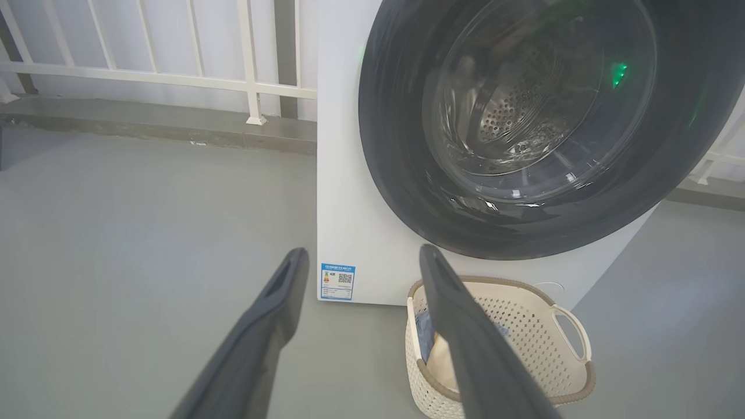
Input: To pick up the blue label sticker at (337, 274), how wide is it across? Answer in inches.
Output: 2.5 in
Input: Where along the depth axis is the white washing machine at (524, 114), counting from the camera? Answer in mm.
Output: 436 mm
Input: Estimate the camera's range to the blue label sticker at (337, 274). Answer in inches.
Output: 21.3 in
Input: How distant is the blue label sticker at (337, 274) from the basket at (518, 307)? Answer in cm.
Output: 35.8 cm
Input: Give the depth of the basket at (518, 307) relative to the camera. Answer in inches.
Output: 22.1 in
